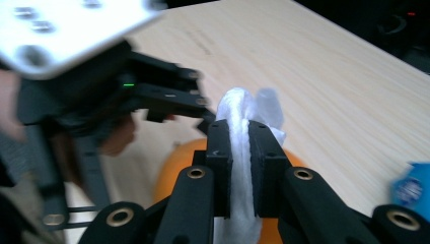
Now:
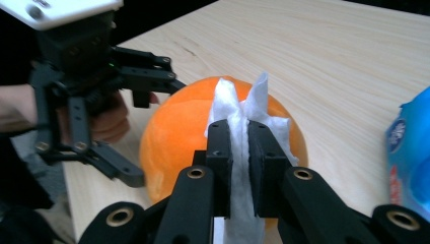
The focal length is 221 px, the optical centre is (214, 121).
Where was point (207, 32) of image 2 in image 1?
[223, 30]
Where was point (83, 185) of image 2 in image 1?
hidden
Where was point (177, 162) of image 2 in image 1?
hidden
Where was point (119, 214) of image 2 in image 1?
on the gripper
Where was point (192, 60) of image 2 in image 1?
[206, 58]
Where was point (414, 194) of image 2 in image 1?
out of view
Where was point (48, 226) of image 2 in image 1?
[15, 212]
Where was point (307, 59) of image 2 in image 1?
[322, 89]
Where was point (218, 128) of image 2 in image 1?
on the gripper
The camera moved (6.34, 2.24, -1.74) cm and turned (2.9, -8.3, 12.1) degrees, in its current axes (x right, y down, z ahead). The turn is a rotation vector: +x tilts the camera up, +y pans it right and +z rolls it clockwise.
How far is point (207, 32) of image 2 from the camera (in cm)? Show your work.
In image 1: (223, 30)
Lens distortion: small
Without the rotation = (223, 30) rotated by (-2.9, 8.3, -12.1) degrees = (237, 39)
Disparity in x = 237 − 207 = 30 px
Pixels from centre = 237 − 214 = 23 px
Depth = (focal length × move right − pixels from centre × move ahead) / disparity = (221 × 6.34 − 23 × (-1.74)) / 30 = (1401.14 − (-40.02)) / 30 = 1441.16 / 30 = 48.0 cm
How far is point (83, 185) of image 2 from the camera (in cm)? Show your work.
In image 1: hidden, so can't triangulate
Estimated depth ≈ 26.1 cm
